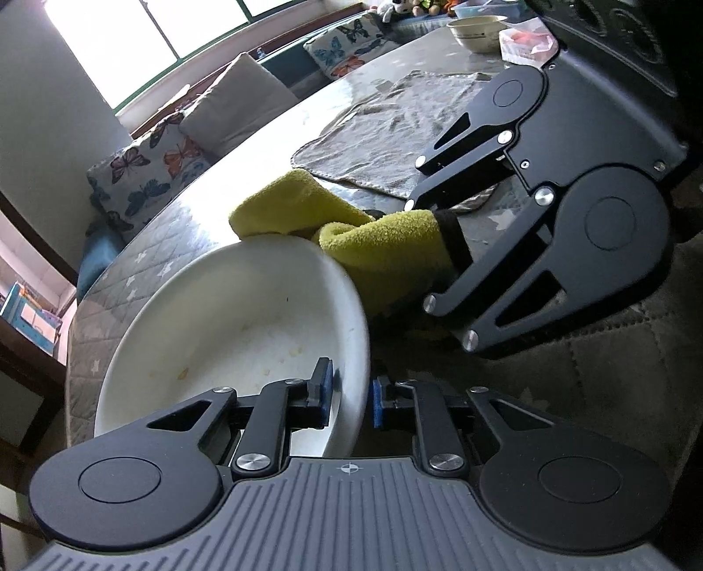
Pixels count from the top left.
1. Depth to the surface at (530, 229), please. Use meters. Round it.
approximately 0.10 meters
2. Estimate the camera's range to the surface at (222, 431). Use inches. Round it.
approximately 3 inches
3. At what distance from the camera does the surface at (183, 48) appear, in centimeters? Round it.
approximately 180 centimeters
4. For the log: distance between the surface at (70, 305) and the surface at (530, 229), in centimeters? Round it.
approximately 383 centimeters
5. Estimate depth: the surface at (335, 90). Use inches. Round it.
approximately 22 inches
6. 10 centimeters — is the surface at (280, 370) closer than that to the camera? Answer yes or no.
no
